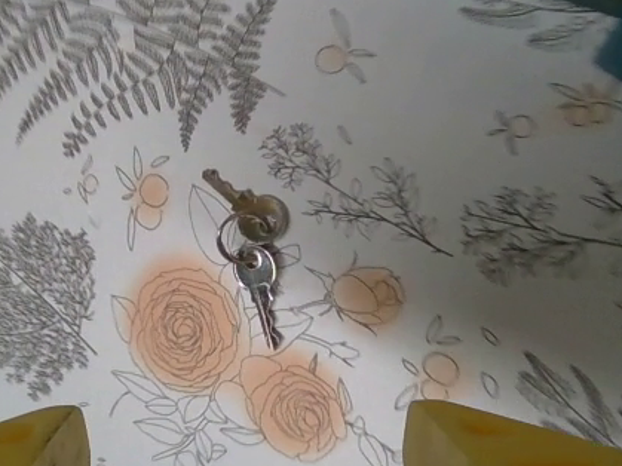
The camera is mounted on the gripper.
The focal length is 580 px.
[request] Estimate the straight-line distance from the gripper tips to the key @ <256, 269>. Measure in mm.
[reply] About 77 millimeters.
